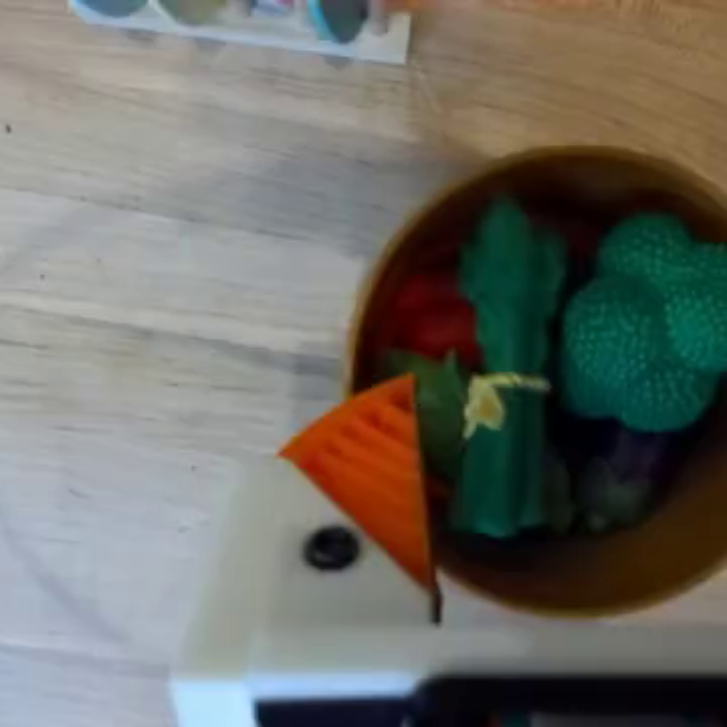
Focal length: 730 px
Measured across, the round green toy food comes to 4.8 cm.
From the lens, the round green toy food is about 21.1 cm away.
